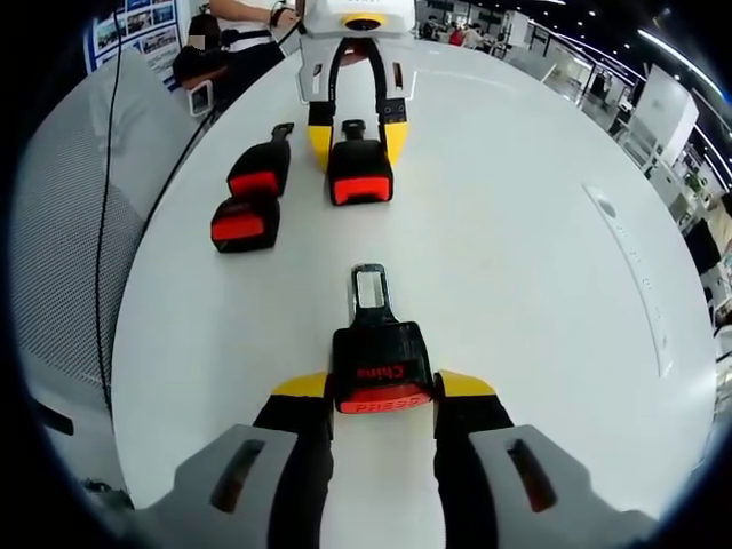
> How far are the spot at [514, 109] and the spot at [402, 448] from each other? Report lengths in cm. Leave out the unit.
58.6
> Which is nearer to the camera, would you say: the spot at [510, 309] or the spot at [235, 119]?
spot at [510, 309]
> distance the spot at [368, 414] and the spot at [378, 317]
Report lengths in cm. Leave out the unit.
5.6
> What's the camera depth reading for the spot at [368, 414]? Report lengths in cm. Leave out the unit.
11.7
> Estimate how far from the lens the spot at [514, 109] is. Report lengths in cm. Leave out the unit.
36.4
